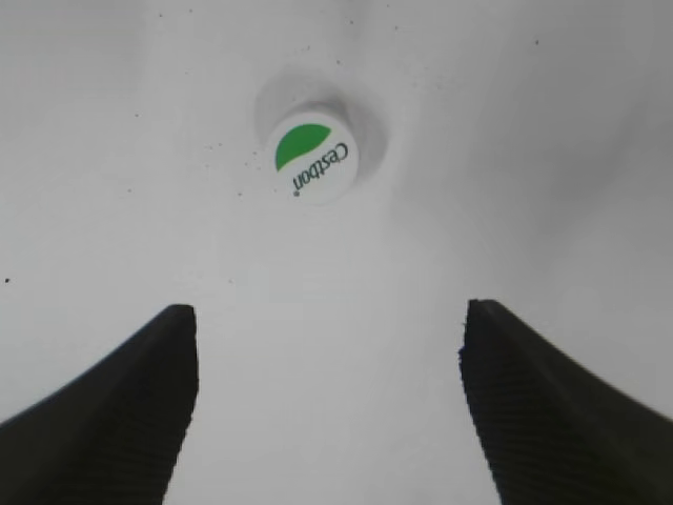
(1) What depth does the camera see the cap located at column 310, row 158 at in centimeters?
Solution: The cap located at column 310, row 158 sits about 14.6 cm away.
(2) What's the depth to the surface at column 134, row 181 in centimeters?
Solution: Looks like 16.7 cm.
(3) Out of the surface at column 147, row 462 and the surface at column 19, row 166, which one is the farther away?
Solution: The more distant is the surface at column 19, row 166.
